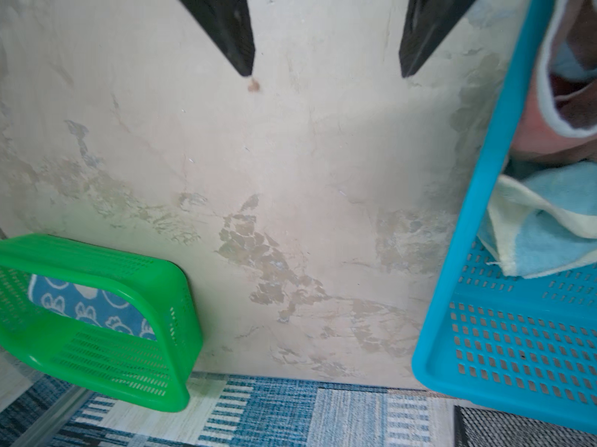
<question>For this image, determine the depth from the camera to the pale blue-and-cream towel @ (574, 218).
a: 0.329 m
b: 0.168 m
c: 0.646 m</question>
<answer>b</answer>
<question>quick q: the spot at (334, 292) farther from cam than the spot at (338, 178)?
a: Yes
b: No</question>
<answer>a</answer>
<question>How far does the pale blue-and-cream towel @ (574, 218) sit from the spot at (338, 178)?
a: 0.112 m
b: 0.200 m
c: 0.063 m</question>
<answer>b</answer>
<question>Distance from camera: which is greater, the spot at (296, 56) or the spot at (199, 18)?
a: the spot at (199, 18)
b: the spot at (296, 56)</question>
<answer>b</answer>
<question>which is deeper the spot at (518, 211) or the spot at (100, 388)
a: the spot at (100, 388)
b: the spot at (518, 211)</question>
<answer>a</answer>
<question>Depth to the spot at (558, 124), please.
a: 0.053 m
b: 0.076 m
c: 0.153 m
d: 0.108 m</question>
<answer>d</answer>
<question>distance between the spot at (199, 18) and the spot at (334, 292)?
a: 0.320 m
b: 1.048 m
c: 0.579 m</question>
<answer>a</answer>
